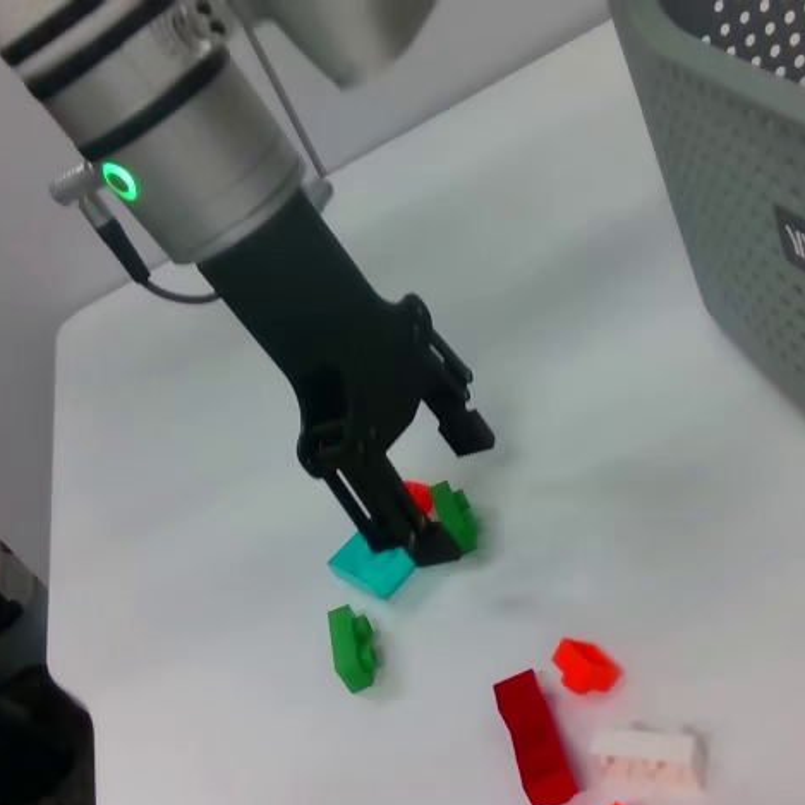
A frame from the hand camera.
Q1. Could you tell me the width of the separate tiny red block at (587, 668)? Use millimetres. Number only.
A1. 21

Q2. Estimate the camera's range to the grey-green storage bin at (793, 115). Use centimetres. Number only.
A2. 27

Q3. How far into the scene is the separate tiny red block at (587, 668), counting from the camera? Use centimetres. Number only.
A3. 34

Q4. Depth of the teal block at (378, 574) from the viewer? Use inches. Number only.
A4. 17

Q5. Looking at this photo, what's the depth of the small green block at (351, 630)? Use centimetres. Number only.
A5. 40

